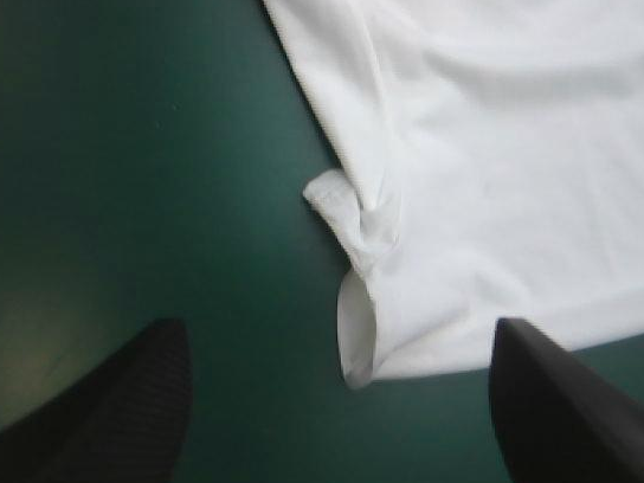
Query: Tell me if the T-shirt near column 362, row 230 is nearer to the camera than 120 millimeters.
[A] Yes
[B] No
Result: B
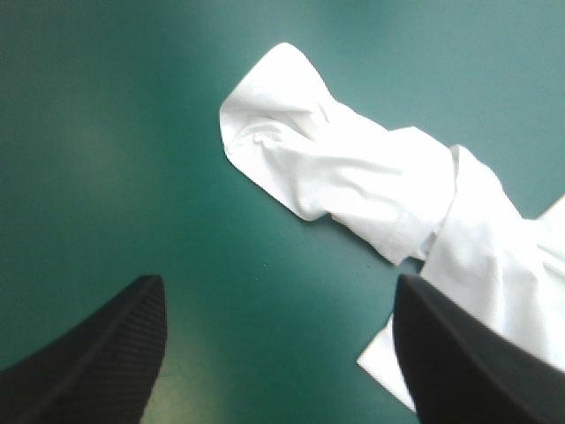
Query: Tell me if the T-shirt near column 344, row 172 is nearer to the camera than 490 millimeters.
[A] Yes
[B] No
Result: A
